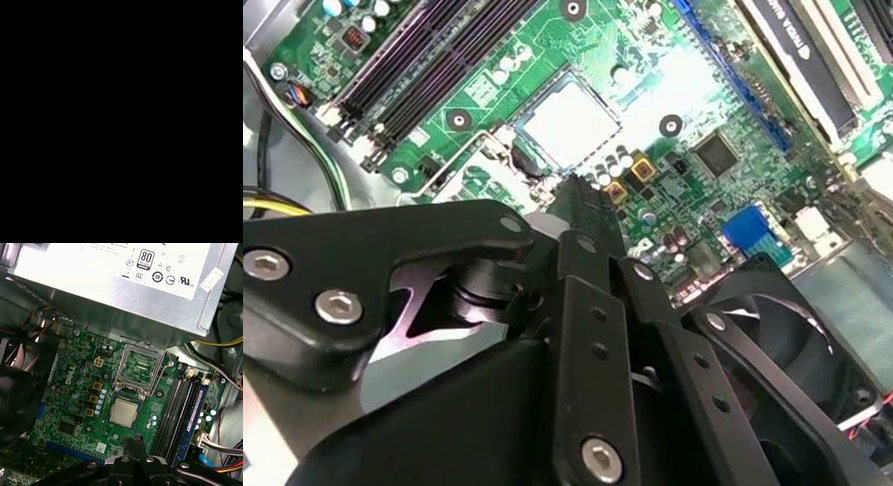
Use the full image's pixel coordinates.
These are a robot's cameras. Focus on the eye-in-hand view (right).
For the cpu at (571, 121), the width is 35 millimetres.
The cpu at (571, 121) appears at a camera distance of 250 millimetres.
